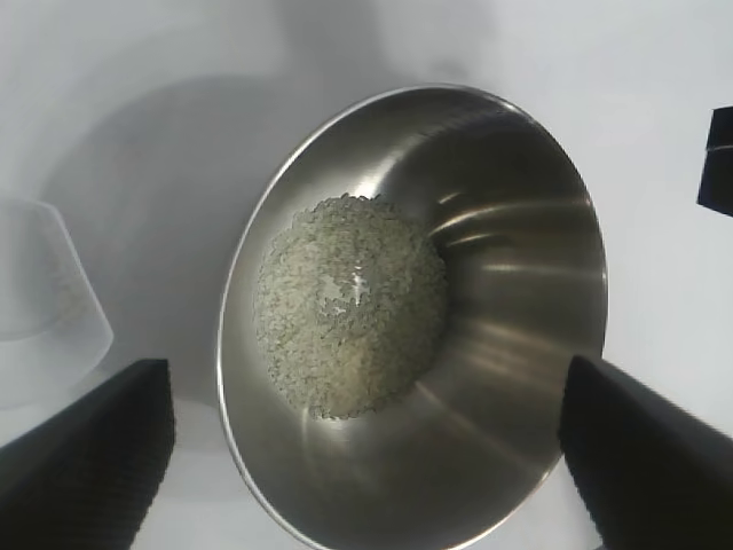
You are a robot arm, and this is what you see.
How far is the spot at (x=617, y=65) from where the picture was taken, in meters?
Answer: 0.451
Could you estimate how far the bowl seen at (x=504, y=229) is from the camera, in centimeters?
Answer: 33.5
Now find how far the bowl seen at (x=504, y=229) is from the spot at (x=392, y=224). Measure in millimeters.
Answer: 67
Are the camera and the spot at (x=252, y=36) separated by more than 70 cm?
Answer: nope
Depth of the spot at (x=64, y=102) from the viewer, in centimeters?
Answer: 27.8
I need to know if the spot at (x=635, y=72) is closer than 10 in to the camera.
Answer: nope
